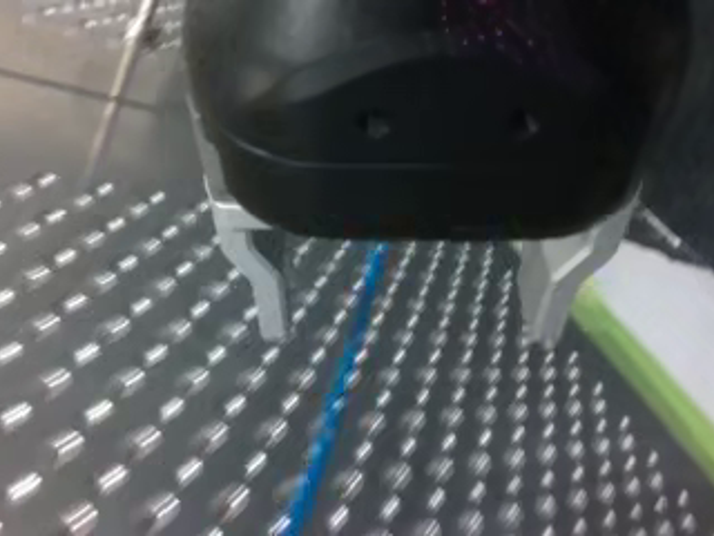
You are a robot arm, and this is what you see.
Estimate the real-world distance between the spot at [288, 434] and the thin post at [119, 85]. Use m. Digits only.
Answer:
0.196
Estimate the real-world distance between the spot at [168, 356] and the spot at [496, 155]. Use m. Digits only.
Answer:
0.150
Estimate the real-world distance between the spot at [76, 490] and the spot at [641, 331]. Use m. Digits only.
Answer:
0.362
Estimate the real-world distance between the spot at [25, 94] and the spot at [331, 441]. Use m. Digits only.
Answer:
0.186
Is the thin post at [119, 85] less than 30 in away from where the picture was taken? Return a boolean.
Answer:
True
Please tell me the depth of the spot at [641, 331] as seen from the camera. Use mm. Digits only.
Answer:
425
